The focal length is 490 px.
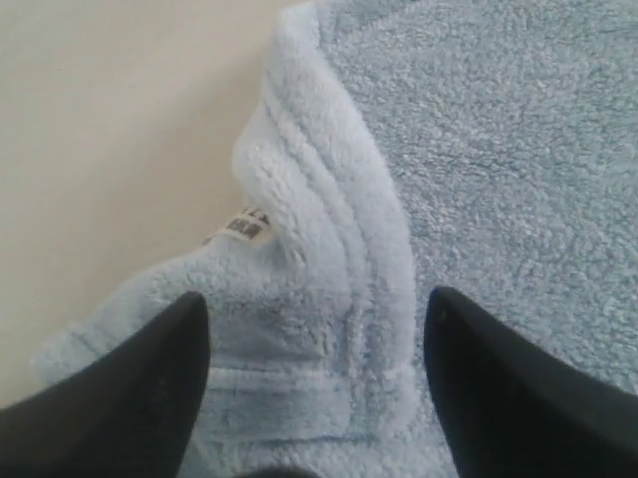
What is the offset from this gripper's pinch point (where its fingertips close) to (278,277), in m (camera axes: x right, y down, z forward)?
(-0.013, -0.013, 0.031)

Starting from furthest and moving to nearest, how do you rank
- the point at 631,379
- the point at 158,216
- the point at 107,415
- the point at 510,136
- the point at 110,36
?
the point at 110,36 > the point at 158,216 > the point at 510,136 > the point at 631,379 > the point at 107,415

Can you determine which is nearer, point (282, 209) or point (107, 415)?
point (107, 415)

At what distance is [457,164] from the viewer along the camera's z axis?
18.8 cm

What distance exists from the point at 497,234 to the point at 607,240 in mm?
34

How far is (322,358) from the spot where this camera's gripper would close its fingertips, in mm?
45

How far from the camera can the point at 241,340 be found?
16.1cm

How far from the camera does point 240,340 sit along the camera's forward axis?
0.161 m

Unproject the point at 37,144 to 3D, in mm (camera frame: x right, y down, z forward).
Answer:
(-149, -39, 265)

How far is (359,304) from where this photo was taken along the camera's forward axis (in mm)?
159

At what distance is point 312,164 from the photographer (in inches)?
6.19

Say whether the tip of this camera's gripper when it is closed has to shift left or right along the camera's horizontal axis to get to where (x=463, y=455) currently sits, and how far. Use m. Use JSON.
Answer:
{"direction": "right", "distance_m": 0.027}

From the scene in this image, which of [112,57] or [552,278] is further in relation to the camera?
[112,57]

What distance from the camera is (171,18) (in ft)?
0.868

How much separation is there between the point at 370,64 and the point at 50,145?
0.569ft

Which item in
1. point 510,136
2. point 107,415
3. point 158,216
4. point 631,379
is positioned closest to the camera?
point 107,415

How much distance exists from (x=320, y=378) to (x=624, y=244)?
0.109 m

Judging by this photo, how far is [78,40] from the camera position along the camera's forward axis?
28.3 centimetres

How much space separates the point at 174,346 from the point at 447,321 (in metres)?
0.055

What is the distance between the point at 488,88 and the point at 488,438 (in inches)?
5.74

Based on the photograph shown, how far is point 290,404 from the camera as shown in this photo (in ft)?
0.548

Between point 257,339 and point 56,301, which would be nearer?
point 257,339

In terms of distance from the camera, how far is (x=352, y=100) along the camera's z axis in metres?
0.212

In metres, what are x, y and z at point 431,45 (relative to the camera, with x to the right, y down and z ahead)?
(0.048, -0.072, 0.208)

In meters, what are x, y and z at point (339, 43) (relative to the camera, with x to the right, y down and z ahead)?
(0.010, -0.079, 0.224)

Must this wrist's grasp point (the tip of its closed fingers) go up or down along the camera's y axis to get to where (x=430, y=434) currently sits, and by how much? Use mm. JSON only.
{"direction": "down", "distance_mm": 40}

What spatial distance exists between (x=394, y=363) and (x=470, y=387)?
0.073 meters
